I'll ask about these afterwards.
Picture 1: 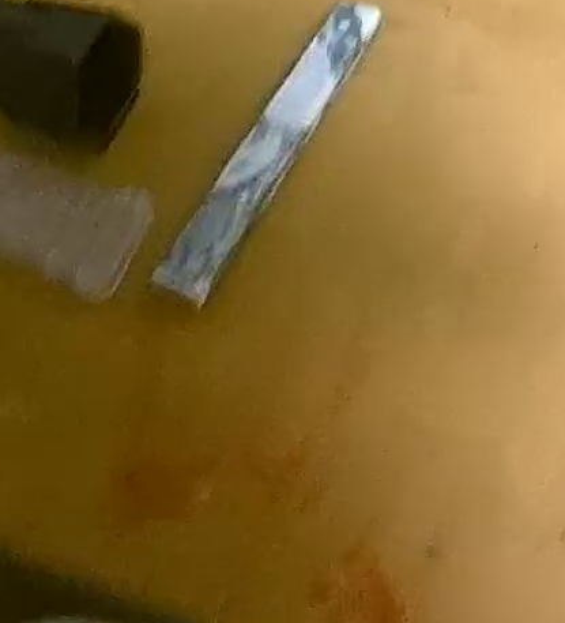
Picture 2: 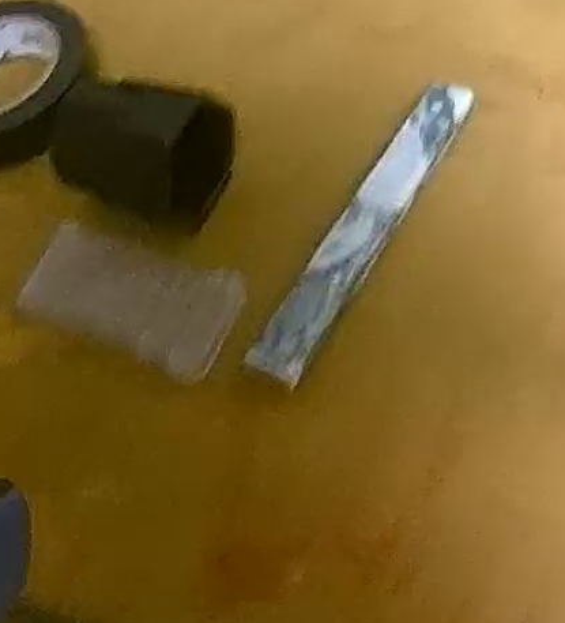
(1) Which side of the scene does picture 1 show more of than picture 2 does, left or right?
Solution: Right
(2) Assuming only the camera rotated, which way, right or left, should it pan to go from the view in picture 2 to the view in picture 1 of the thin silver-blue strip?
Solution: Right
